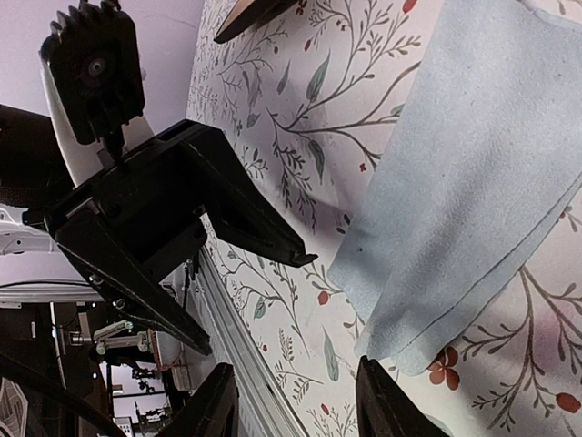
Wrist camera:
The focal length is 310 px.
| the light blue cloth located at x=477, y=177 vertical misalignment, end effector frame | Up by 62 mm |
| forward gripper travel left to the light blue cloth | 18 mm |
| the light blue cloth horizontal side vs hand | Right |
